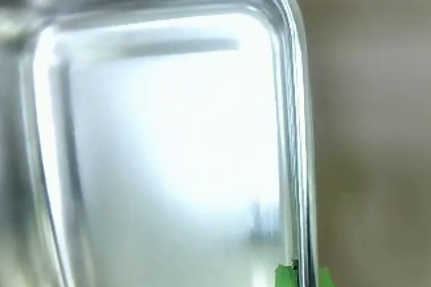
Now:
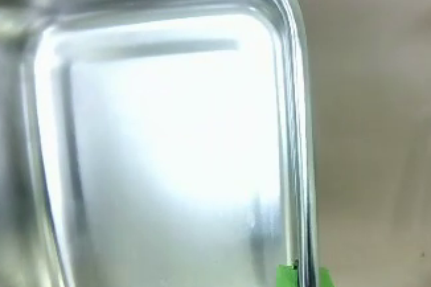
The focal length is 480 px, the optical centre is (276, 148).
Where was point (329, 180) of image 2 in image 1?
[366, 275]
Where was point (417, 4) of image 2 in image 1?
out of view
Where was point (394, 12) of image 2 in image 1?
out of view
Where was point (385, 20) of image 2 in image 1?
out of view
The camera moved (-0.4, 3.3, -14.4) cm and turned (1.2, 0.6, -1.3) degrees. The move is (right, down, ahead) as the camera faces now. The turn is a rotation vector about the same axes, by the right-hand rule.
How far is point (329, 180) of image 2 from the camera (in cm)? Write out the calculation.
In image 1: (366, 275)
Lens distortion: too large to triangulate
Depth by eye ~ 32.7 cm
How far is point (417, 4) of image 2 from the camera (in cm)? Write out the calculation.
In image 1: out of view, so can't triangulate
Depth by eye ~ 29.9 cm
